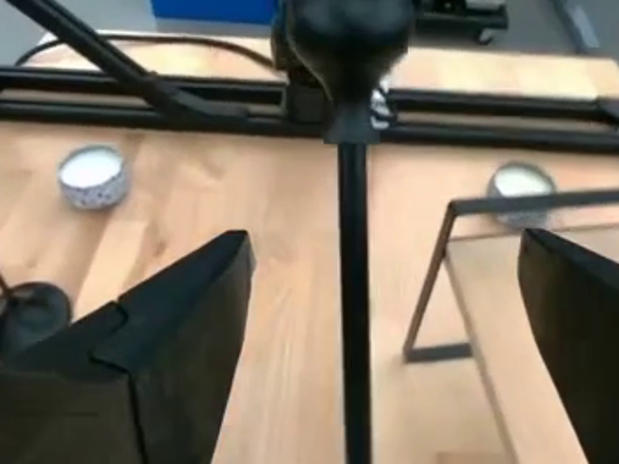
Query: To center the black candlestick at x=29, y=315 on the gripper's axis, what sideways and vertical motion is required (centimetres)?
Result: It's 24cm to the left and 22cm down in the gripper's frame.
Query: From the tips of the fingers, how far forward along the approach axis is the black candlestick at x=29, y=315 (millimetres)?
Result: Estimated 270mm.
